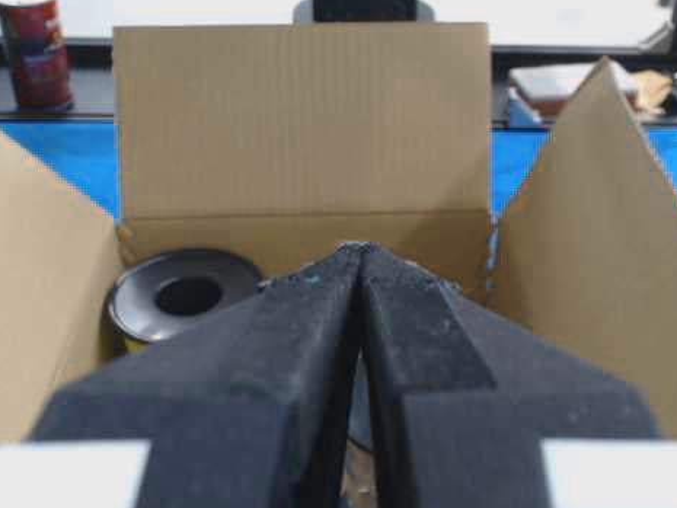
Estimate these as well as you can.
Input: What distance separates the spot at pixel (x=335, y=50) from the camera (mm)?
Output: 458 mm
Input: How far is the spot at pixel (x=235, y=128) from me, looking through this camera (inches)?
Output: 18 in
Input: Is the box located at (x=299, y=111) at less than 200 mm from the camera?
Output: no
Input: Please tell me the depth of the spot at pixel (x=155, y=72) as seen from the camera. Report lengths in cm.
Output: 46 cm
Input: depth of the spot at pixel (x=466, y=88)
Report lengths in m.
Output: 0.46 m
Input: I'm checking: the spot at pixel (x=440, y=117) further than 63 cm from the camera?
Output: no
